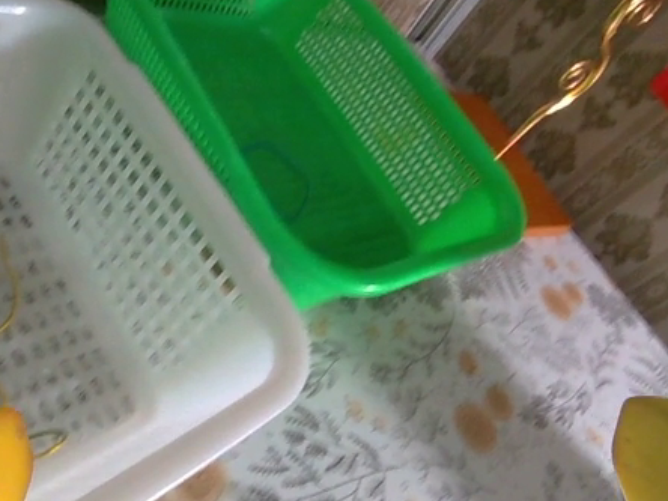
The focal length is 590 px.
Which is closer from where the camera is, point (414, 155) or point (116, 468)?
point (116, 468)

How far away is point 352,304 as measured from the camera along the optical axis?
0.454 meters

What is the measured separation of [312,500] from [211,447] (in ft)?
0.489

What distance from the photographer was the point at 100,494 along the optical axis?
0.631ft

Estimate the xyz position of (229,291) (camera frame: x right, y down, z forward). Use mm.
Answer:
(-51, 20, 286)

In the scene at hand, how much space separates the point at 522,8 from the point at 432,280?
461mm

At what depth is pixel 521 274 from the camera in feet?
1.993

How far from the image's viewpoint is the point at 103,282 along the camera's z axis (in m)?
0.331

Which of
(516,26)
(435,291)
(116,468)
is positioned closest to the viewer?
(116,468)

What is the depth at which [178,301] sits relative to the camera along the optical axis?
0.304m

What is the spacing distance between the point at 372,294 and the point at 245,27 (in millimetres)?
372

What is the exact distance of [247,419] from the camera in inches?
9.22

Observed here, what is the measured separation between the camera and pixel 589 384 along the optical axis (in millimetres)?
558

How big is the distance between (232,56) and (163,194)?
0.298m

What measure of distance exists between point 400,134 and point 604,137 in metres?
0.341

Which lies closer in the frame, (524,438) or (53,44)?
(53,44)

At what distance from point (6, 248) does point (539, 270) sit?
506 mm

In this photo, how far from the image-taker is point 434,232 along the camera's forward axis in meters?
0.522

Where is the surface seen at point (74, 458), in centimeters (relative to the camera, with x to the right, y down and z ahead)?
(-12.9, 10.3, 28.9)

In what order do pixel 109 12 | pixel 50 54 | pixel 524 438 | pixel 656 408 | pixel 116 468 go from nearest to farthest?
pixel 656 408
pixel 116 468
pixel 50 54
pixel 109 12
pixel 524 438

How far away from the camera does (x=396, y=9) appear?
0.800 meters

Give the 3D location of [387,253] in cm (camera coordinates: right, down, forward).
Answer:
(4.5, 0.2, 50.6)

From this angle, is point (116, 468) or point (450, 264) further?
point (450, 264)
